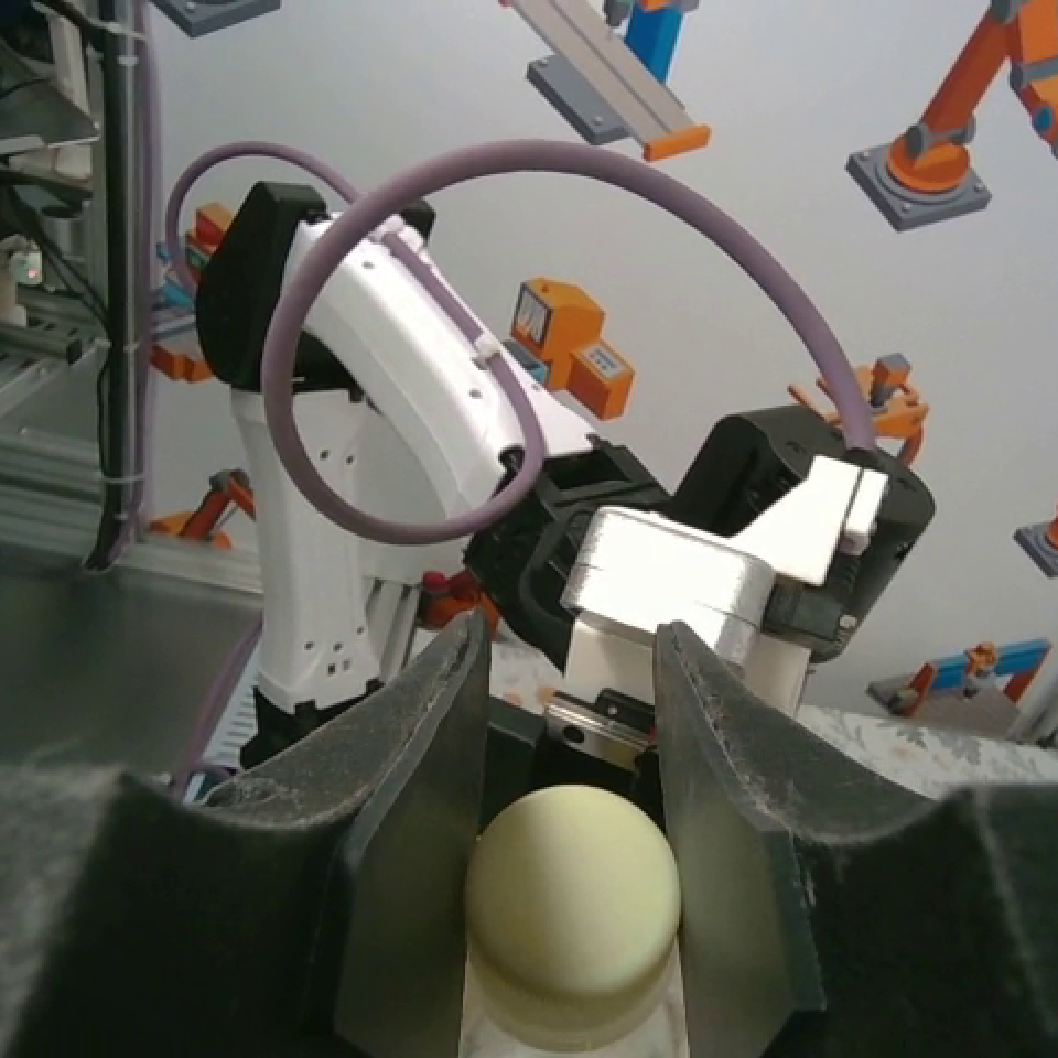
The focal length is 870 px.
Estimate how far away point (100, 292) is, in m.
0.70
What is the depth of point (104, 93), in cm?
63.5
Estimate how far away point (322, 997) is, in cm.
6.3
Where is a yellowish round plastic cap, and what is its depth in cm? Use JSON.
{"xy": [571, 880], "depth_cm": 11.1}
